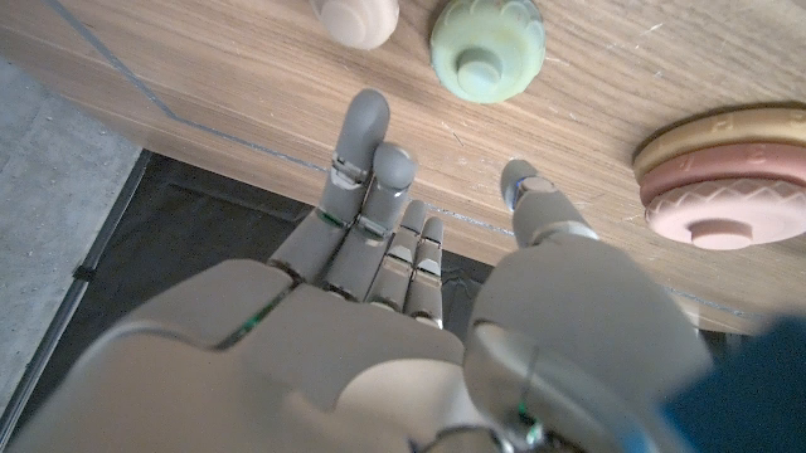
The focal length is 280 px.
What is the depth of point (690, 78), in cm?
15.4
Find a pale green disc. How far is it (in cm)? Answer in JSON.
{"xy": [486, 47], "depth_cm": 14.9}
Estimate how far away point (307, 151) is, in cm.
38.8
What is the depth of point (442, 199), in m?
0.412
